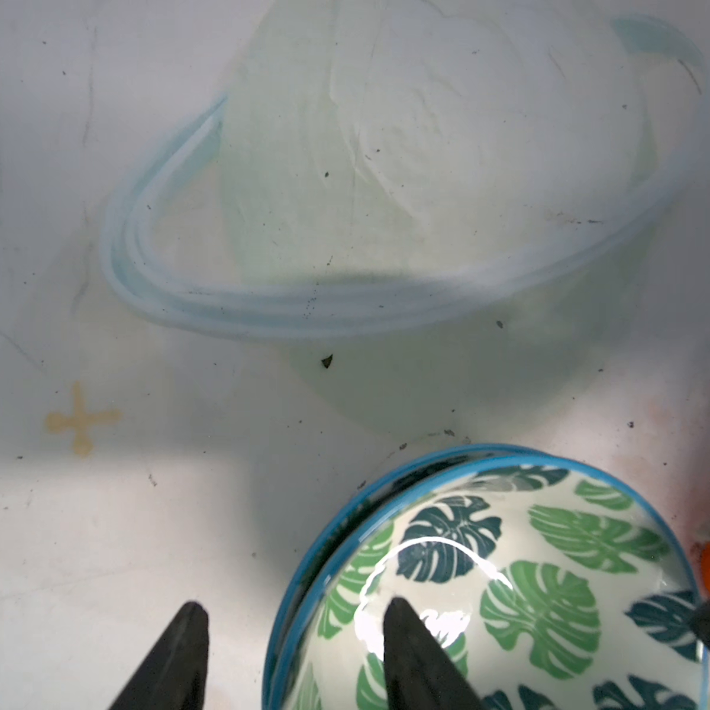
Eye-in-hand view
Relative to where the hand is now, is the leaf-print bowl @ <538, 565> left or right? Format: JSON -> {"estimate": "right"}
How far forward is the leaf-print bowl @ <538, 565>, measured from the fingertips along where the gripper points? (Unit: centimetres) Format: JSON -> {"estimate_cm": 3.4}
